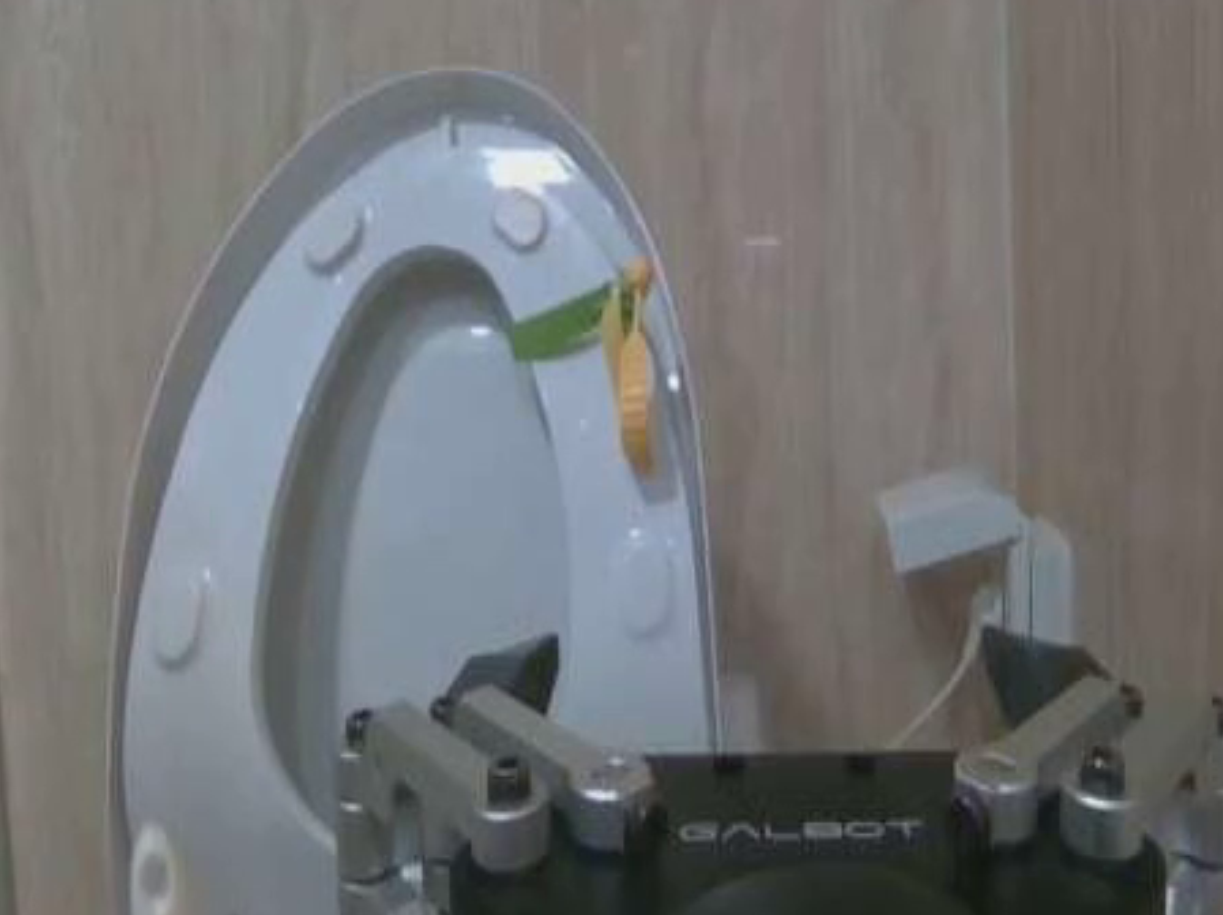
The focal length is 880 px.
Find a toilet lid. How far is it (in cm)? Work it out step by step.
Pixel: (379, 499)
Opposite edges: (127, 527), (704, 508)
Size in pixels = sqrt((704 - 127)**2 + (527 - 508)**2) = 577 px
True size ~ 38.2 cm
Distance = focal length * true size / size in pixels = 880 * 38.2 / 577 = 58.3 cm
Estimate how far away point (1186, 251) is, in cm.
59.6
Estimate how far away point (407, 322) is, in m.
0.631
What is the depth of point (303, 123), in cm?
88.7
